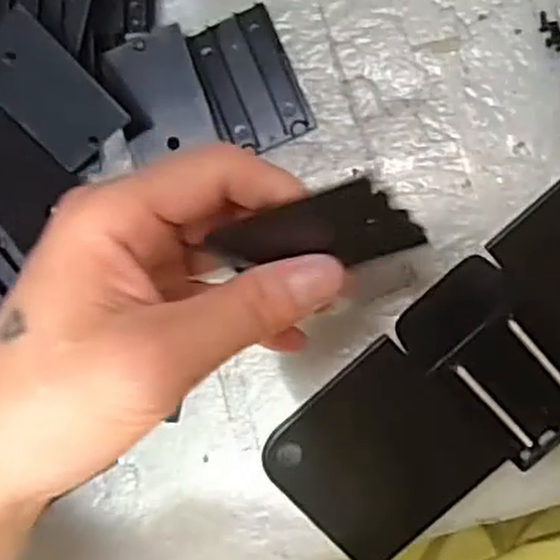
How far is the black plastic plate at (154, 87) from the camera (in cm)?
30.4
